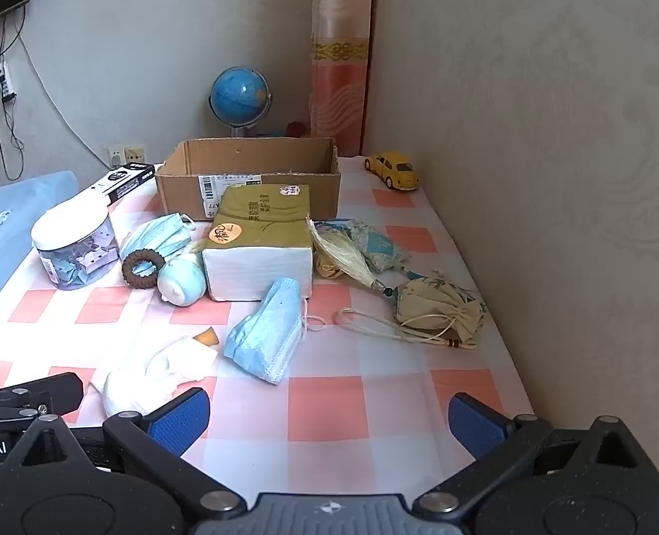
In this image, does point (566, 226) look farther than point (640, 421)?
Yes

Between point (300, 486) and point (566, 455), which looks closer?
point (566, 455)

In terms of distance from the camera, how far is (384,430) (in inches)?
9.34

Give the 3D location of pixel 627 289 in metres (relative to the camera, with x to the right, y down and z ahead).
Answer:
(0.188, 0.008, 0.179)

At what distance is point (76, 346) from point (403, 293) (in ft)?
1.001

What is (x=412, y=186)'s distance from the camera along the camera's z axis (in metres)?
0.550

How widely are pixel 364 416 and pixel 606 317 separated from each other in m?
0.185

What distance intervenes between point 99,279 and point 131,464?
1.206 feet

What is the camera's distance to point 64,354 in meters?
0.273

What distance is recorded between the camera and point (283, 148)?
53.2 centimetres

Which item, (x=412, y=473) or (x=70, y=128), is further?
(x=70, y=128)

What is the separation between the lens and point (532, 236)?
0.956 ft

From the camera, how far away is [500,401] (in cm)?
25.6

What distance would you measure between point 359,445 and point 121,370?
0.576 feet

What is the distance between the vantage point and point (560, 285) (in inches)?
9.87

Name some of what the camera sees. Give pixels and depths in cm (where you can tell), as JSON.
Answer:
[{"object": "white plush goose", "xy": [154, 370], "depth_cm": 23.4}, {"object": "round blue-white plush toy", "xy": [182, 281], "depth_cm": 30.8}, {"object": "yellow toy car", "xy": [393, 170], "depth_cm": 54.9}, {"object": "open cardboard box", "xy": [249, 170]}, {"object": "brown hair tie", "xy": [144, 268]}, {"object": "white lid", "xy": [69, 222], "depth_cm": 33.3}]

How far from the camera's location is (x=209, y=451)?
0.217m

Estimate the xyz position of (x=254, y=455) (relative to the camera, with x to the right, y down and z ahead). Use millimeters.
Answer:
(-50, 122, 218)
